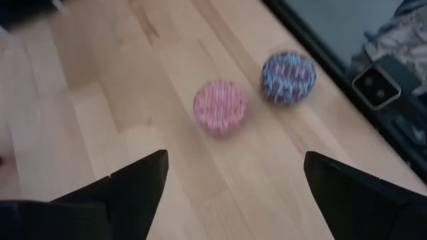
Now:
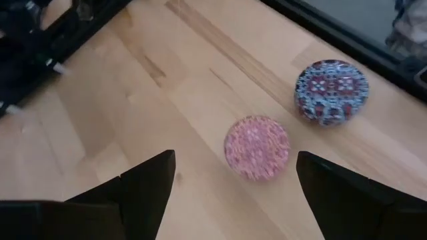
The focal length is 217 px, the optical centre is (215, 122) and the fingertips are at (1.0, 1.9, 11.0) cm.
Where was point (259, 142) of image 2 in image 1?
[223, 101]
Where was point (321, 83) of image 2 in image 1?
[283, 68]
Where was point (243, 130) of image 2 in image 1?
[212, 89]
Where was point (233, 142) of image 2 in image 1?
[202, 97]
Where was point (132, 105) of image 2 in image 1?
[121, 53]
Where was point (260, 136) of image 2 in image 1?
[225, 96]
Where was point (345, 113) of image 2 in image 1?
[294, 93]
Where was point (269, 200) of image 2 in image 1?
[220, 151]
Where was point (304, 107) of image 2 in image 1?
[265, 83]
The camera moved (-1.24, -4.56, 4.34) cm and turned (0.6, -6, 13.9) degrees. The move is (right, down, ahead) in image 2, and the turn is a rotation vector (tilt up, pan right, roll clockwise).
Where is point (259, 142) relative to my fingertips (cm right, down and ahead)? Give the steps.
Match in image 1: (223, 101)
Lens distortion: small
Corrected for the turn = (223, 101) rotated by (-0.6, 6, -13.9) degrees = (241, 99)
Disparity in y = 99 - 142 = -43 px
Pixels from centre = 99 - 122 = -23 px
Depth = (focal length × move down - pixels from centre × move ahead) / disparity = (217 × (-4.56) - (-23) × 4.34) / (-43) = (-989.52 - (-99.82)) / (-43) = -889.7 / (-43) = 20.7 cm
Right of the camera = (x - centre x) × depth / focal length = (259 - 215) × 20.7 / 217 = 4.2 cm
Down from the camera = (y - centre y) × depth / focal length = (142 - 122) × 20.7 / 217 = 1.9 cm
From the fingertips = (right, down, depth) - fingertips = (4.2, 1.9, 20.7) - (1.0, 1.9, 11.0) = (3.2, 0.0, 9.7) cm
Between the fingers? no
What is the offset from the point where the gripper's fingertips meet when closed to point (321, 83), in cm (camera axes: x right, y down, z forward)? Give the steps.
Match in image 1: (283, 68)
Lens distortion: small
Corrected for the turn = (283, 68) rotated by (-0.6, 6, -13.9) degrees = (293, 50)
Disparity in y = 50 - 83 = -33 px
Pixels from centre = 50 - 122 = -72 px
Depth = (focal length × move down - pixels from centre × move ahead) / disparity = (217 × (-4.56) - (-72) × 4.34) / (-33) = (-989.52 - (-312.48)) / (-33) = -677.04 / (-33) = 20.5 cm
Right of the camera ≈ 10.2 cm
Down from the camera ≈ -3.7 cm
From the fingertips = (right, down, depth) - fingertips = (10.2, -3.7, 20.5) - (1.0, 1.9, 11.0) = (9.2, -5.6, 9.5) cm
Between the fingers? no
